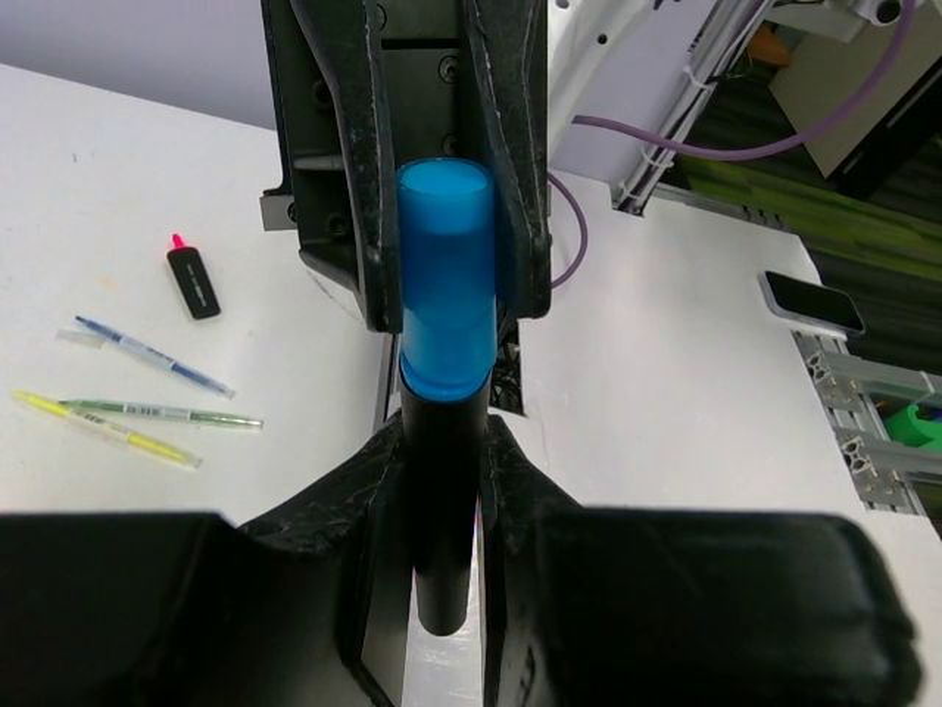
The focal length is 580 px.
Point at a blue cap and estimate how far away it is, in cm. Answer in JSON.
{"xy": [446, 195], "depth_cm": 8.4}
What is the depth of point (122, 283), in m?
0.51
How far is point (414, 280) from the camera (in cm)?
9.1
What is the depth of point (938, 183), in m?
3.39
